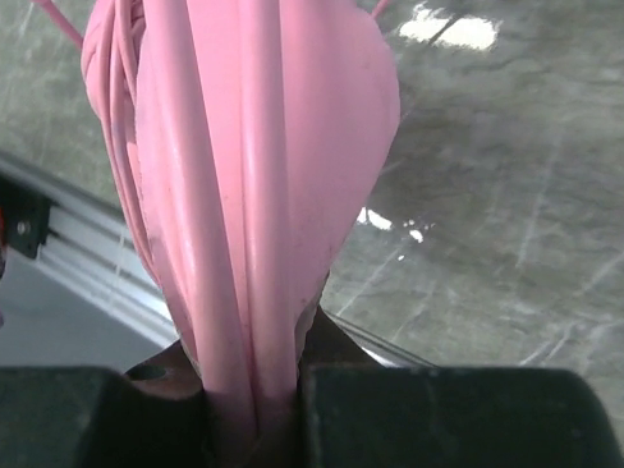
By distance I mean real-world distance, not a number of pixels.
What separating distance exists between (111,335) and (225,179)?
1.449 feet

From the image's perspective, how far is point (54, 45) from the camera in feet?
1.476

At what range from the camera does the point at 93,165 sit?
0.449 meters

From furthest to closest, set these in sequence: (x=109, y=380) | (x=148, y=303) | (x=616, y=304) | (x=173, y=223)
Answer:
(x=148, y=303) > (x=616, y=304) > (x=173, y=223) > (x=109, y=380)

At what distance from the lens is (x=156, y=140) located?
0.073 meters

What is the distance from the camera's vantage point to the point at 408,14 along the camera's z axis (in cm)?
30.1

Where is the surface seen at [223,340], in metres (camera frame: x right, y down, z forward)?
(-0.012, 0.014, 0.066)

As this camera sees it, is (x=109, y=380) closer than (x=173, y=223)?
Yes

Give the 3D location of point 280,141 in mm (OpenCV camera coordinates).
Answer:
(-5, -13, 72)

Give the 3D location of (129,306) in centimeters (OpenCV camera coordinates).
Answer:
(-16.5, 6.5, 45.2)

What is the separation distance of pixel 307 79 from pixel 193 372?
0.053m

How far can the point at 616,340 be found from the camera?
279mm

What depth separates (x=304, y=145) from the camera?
0.085 meters

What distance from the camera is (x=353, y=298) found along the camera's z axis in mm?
349

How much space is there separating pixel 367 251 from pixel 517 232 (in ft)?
0.307

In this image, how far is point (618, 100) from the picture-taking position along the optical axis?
0.260 meters

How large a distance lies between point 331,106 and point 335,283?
267 mm

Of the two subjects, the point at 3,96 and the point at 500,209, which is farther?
the point at 3,96

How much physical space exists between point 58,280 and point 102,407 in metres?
0.520

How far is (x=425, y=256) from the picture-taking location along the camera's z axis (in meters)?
0.321

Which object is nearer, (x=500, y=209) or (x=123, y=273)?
(x=500, y=209)

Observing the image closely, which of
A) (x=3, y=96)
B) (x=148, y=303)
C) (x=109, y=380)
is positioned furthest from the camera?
(x=3, y=96)

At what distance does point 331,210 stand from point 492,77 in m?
0.236
